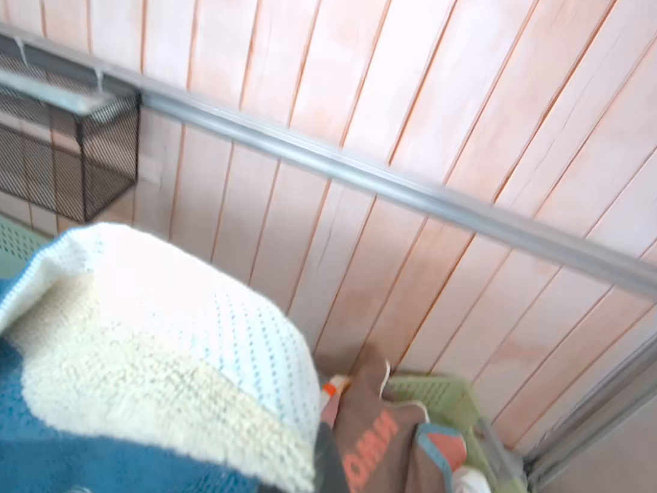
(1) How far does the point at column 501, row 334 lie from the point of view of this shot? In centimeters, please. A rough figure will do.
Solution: Around 64 centimeters.
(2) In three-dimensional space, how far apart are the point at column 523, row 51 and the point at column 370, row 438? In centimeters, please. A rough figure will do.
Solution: Around 47 centimeters.
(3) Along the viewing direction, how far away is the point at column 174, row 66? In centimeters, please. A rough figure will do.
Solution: Around 50 centimeters.
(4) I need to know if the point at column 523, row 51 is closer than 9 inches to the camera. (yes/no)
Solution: No.
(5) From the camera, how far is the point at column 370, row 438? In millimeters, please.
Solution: Around 549 millimeters.
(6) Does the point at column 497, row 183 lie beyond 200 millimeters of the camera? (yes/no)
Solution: Yes.
